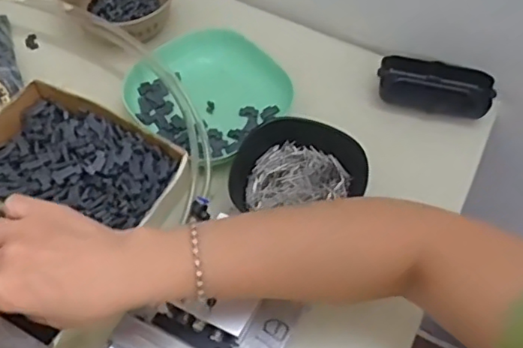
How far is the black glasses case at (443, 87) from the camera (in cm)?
57.1
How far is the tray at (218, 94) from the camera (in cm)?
54.7
